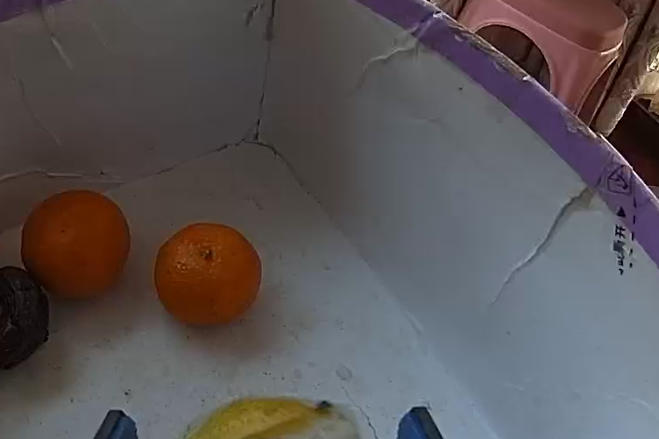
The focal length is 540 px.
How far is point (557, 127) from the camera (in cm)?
14.3
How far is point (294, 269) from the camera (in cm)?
23.8
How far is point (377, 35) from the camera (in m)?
0.186
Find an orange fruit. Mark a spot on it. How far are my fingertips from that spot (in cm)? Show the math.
Where the fingertips would meet: at (274, 435), depth ~ 12.9 cm
Orange fruit: at (74, 235), depth ~ 19.6 cm
Ahead = object depth - fingertip depth = 19.6 - 12.9 = 6.7 cm
Right of the fingertips ~ -7.5 cm
Down from the fingertips ~ -5.6 cm
Distance = sqrt(ahead**2 + right**2 + down**2) = sqrt(6.7**2 + (-7.5)**2 + (-5.6)**2) = 11.5 cm
